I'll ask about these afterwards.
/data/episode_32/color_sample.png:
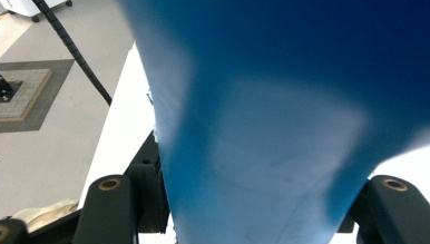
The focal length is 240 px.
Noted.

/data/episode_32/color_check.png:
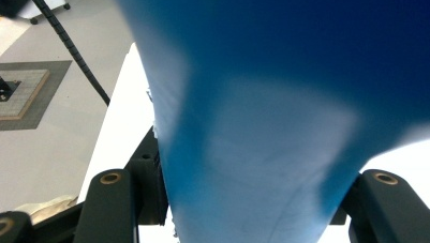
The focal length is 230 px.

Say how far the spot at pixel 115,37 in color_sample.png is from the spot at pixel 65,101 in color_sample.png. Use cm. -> 59.5 cm
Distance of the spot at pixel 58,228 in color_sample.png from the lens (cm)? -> 6.5 cm
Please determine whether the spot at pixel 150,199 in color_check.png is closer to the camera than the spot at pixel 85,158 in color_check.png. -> yes
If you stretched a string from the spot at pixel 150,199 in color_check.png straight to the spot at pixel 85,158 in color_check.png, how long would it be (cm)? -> 94.8 cm
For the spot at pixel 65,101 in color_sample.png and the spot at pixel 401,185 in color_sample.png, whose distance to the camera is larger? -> the spot at pixel 65,101 in color_sample.png
